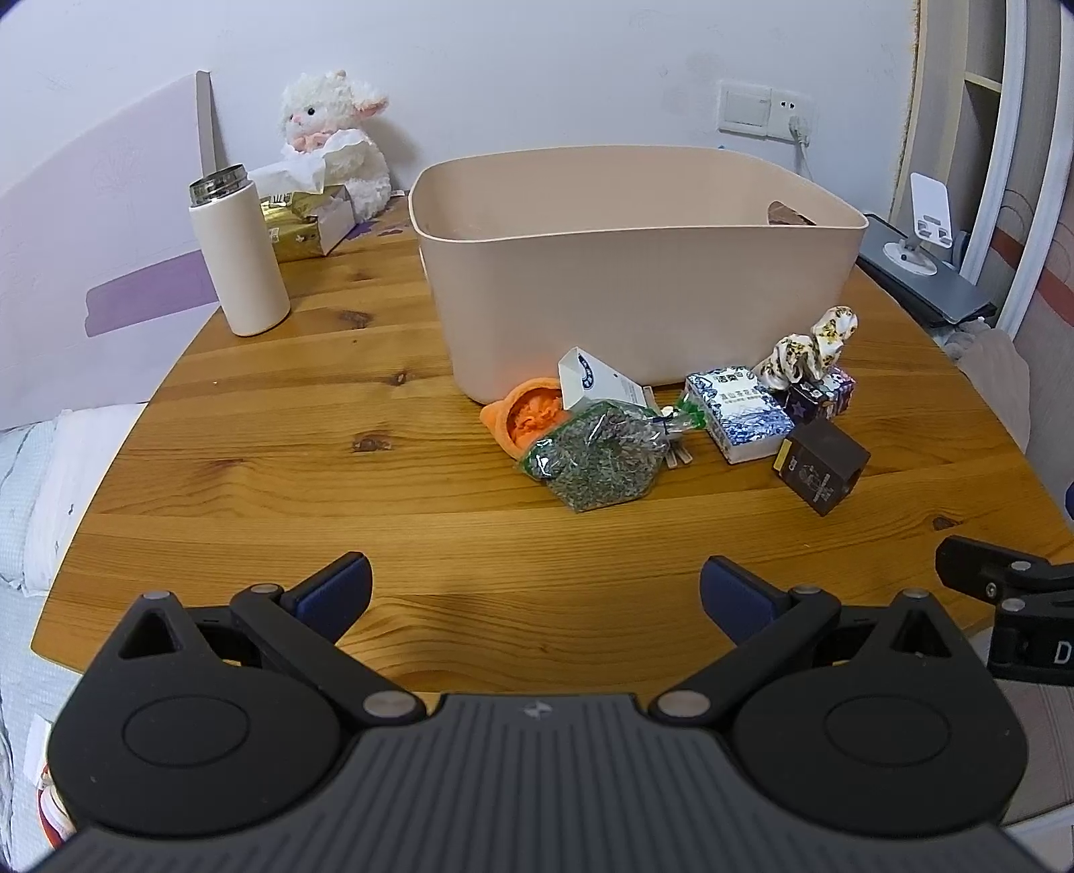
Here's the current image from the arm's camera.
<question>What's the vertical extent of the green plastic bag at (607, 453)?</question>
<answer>1.8in</answer>
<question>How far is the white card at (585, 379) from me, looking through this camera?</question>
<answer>10.0in</answer>
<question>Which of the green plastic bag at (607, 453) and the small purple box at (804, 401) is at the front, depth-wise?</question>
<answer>the green plastic bag</answer>
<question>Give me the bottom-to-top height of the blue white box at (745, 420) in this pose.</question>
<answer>0.9in</answer>
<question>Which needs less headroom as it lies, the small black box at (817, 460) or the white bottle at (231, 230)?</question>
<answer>the small black box</answer>
